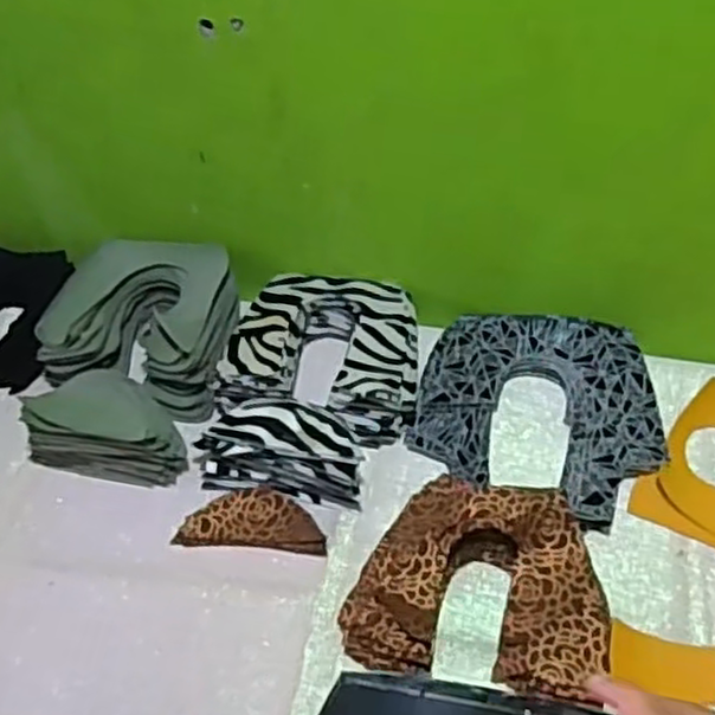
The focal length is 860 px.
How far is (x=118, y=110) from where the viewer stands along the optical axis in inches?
27.53

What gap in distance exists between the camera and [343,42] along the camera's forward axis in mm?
605

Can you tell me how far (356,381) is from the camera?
0.70 m

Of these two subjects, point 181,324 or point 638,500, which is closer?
point 638,500

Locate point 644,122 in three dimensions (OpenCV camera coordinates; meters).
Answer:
(0.203, -0.166, 0.594)

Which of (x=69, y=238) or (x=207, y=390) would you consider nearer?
(x=207, y=390)

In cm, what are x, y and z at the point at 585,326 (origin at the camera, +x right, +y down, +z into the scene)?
(19.7, -2.7, 74.1)

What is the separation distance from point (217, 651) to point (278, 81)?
1.376 ft

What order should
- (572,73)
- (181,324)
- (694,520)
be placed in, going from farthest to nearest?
1. (181,324)
2. (694,520)
3. (572,73)

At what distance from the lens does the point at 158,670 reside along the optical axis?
2.035 feet

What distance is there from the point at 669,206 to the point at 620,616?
0.30 m

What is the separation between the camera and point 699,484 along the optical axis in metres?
0.67

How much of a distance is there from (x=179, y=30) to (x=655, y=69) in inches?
13.23

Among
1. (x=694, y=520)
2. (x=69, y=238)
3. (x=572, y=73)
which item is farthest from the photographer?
(x=69, y=238)

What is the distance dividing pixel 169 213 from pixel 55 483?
250 millimetres

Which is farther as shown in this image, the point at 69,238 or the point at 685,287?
the point at 69,238

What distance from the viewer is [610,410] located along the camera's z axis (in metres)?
0.69

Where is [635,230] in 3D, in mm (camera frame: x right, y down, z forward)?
(219, -100, 669)

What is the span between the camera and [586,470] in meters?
0.66

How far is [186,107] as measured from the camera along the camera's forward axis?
0.67 meters

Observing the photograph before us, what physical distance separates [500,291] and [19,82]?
1.445 feet

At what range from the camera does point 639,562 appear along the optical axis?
643 mm

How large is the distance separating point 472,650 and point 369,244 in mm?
340
